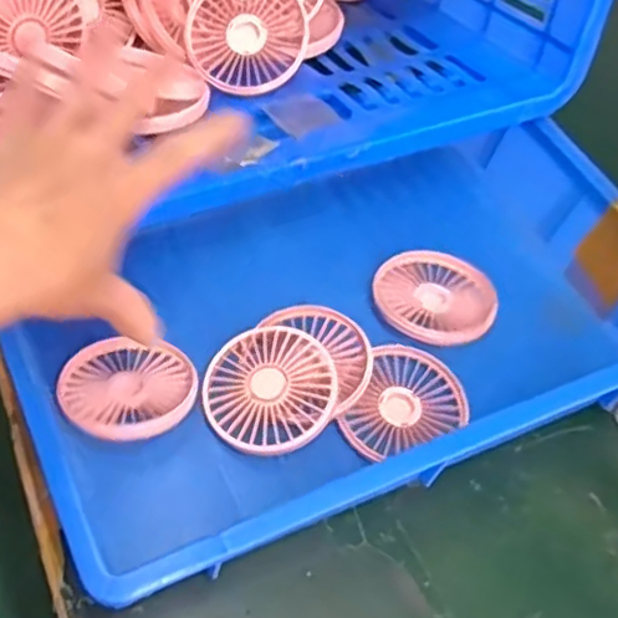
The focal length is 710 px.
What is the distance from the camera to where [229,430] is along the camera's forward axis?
0.453 m

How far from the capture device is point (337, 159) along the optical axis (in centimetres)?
48.8

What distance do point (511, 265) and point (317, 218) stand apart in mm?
153

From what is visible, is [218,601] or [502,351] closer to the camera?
[218,601]

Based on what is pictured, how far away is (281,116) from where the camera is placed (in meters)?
0.528

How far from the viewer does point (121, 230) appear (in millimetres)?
335

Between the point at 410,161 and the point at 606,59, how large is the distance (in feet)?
1.408

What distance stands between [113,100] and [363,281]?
0.249 metres

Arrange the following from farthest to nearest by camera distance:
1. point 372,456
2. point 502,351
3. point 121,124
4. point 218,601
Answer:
point 502,351 → point 372,456 → point 218,601 → point 121,124

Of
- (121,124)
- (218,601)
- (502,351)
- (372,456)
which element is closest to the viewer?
(121,124)

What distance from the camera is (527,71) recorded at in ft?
1.862

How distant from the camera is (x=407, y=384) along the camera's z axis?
498 millimetres

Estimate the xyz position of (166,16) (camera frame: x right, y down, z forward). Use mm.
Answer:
(-109, -218, 543)

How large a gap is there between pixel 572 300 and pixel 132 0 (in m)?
0.396

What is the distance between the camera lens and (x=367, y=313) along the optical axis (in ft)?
1.731

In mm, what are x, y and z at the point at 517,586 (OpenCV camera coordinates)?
(129, 175, 457)

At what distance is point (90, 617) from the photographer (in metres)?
0.395

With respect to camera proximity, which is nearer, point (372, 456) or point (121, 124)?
point (121, 124)

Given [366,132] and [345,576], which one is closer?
[345,576]

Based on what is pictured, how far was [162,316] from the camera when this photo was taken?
1.642 feet

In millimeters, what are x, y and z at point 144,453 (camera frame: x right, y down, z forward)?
(-105, 93, 442)

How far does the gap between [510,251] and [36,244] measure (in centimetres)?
40.0

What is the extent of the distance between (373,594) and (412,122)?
323 millimetres
